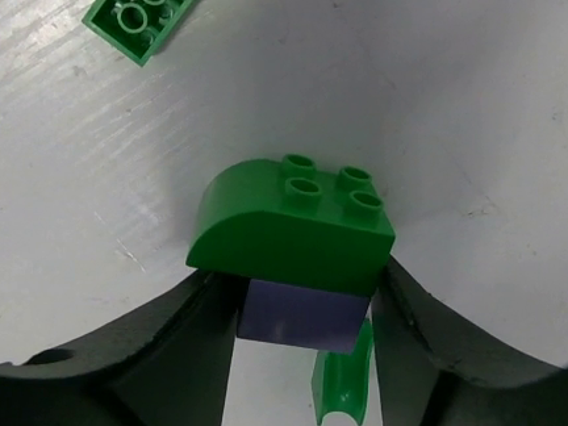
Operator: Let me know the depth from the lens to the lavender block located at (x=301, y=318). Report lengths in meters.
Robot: 0.134 m
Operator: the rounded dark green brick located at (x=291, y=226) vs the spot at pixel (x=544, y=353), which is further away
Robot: The spot at pixel (x=544, y=353)
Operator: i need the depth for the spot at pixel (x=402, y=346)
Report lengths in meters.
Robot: 0.097 m
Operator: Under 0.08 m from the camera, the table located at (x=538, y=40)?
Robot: Nope
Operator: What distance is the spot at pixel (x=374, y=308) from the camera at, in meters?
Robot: 0.147 m
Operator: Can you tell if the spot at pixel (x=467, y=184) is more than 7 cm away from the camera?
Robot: Yep
